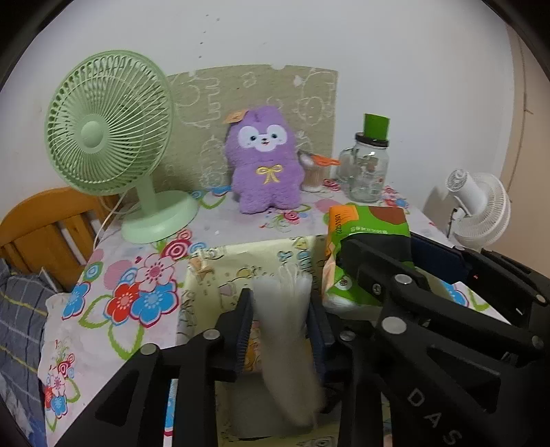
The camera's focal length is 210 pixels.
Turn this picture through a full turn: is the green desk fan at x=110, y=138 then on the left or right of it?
Left.
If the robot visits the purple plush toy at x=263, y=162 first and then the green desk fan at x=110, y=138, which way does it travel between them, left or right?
Left.
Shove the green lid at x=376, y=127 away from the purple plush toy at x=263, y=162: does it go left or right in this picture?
Right.
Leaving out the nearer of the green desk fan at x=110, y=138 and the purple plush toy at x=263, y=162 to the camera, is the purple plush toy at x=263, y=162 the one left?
Yes.
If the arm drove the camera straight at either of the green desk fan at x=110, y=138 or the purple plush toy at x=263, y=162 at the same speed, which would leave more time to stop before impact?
The purple plush toy.
